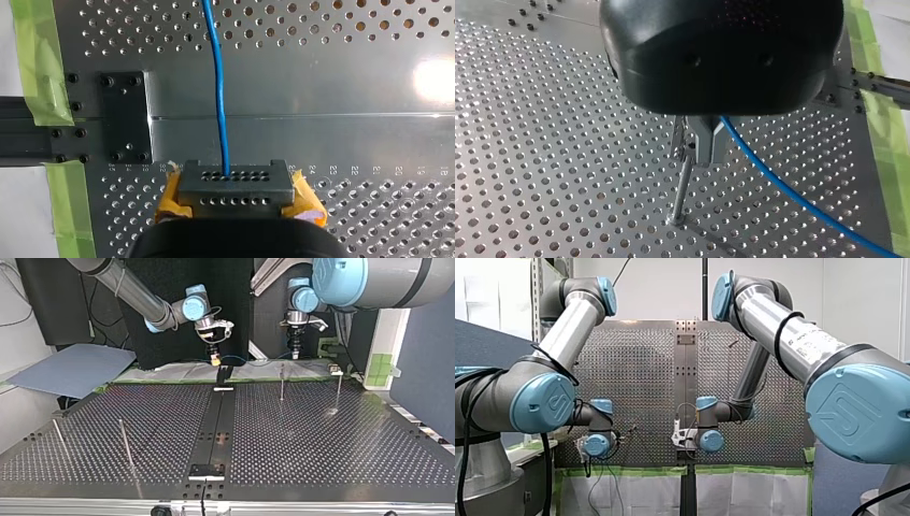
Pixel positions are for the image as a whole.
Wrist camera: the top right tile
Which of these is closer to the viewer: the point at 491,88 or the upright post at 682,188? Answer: upright post at 682,188
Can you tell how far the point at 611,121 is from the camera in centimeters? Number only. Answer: 40.1
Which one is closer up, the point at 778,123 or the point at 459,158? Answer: point at 459,158
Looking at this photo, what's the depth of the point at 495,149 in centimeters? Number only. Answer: 35.7
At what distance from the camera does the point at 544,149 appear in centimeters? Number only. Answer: 36.3
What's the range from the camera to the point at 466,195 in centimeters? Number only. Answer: 32.0
